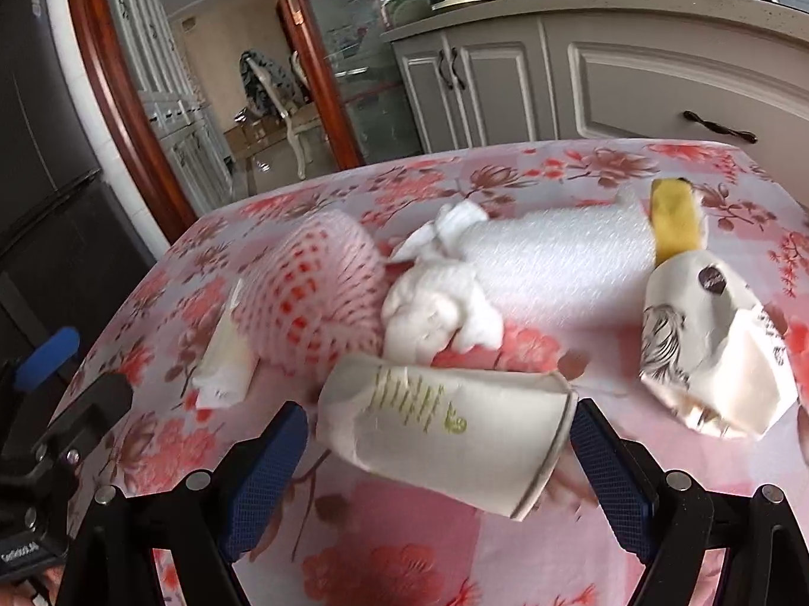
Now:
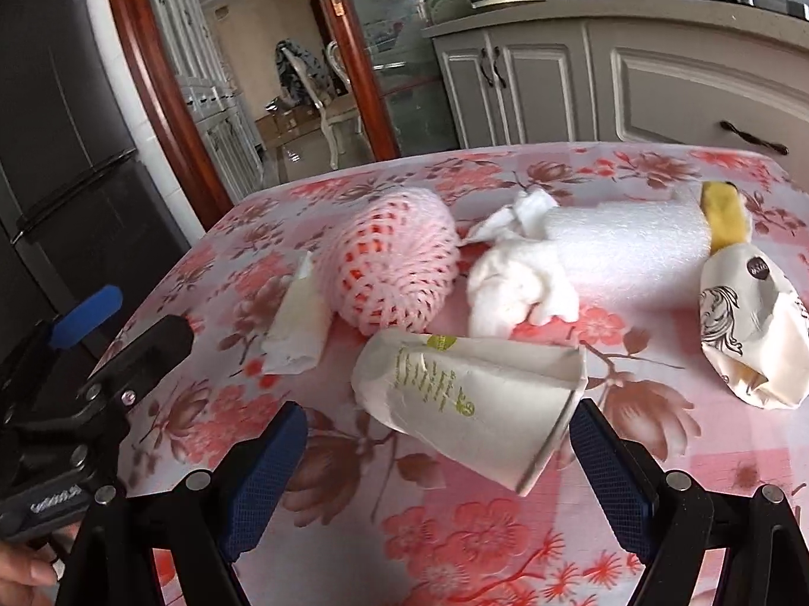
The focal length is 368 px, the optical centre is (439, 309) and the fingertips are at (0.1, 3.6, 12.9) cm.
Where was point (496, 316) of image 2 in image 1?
[415, 344]
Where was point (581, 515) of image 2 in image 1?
[499, 564]
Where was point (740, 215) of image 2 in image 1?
[693, 216]
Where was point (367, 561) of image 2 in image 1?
[288, 599]
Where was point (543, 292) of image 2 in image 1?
[461, 318]
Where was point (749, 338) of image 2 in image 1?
[698, 367]
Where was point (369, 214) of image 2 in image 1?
[291, 240]
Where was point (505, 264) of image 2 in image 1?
[414, 291]
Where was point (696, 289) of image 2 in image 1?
[640, 306]
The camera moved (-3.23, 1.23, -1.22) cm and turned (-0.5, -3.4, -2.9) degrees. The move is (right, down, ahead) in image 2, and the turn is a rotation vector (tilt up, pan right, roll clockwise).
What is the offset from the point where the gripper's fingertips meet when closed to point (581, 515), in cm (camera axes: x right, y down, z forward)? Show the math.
Match in image 1: (499, 564)
Lens distortion: too large to triangulate
Depth by eye ≈ 12.1 cm
Right of the camera ≈ 5.7 cm
Down from the camera ≈ 8.2 cm
From the fingertips = (right, down, depth) − fingertips = (5.7, 8.2, 12.1) − (0.1, 3.6, 12.9) = (5.6, 4.6, -0.8) cm
Is that point where the fingertips would close? no
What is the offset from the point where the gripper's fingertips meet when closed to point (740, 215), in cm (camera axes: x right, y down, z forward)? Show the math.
Match in image 1: (693, 216)
Lens distortion: too large to triangulate
Depth by eye ≈ 14.5 cm
Right of the camera ≈ 16.5 cm
Down from the camera ≈ -5.2 cm
From the fingertips = (right, down, depth) − fingertips = (16.5, -5.2, 14.5) − (0.1, 3.6, 12.9) = (16.4, -8.8, 1.6) cm
Is that point where the fingertips would close? no
